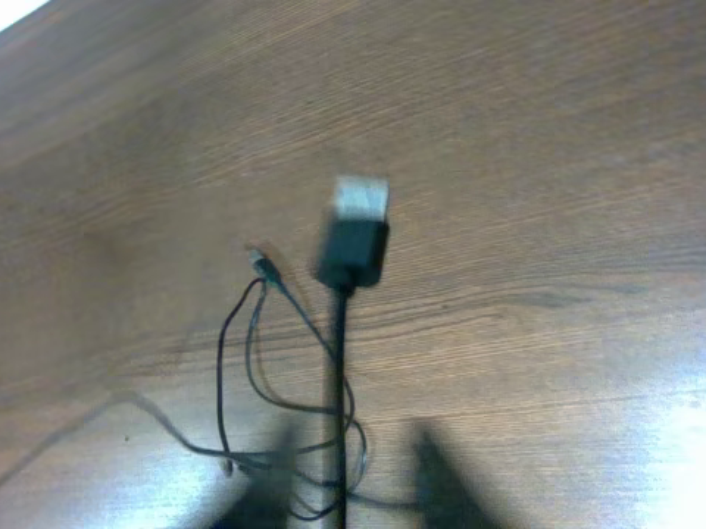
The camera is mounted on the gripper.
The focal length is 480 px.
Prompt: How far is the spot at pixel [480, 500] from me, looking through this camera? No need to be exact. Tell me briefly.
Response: Roughly 6 cm from the viewpoint.

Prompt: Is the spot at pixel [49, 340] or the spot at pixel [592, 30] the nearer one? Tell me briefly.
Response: The spot at pixel [592, 30] is nearer the lens.

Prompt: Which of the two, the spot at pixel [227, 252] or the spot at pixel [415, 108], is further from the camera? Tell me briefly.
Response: The spot at pixel [227, 252], by depth.

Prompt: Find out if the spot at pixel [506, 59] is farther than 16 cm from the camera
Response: Yes

